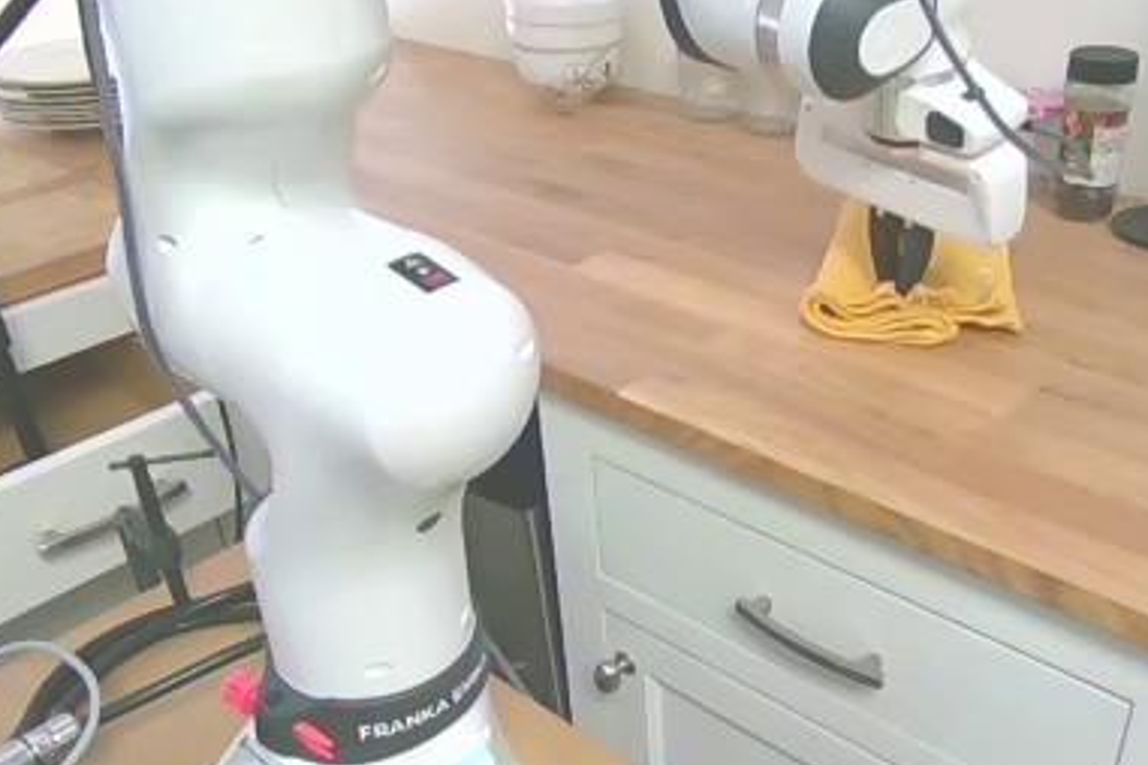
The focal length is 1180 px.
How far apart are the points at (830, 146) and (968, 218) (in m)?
0.14
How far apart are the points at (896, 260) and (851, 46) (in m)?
0.25
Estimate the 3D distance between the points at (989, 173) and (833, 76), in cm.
14.8
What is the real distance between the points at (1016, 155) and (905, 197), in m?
0.09
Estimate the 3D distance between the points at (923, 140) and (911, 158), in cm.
4.3
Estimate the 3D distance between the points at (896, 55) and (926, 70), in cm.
6.7
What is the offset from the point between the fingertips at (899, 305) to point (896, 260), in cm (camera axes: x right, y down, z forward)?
-0.9, -3.1, -4.1
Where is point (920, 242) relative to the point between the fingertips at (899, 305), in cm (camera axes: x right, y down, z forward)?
0.7, -4.2, -5.9
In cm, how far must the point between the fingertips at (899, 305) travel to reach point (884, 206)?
10.1
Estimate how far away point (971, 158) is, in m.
0.82
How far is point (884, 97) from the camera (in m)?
0.82
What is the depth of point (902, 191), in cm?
89.1
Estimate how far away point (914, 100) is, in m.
0.81
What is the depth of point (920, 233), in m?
0.91
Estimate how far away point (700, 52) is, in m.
0.81
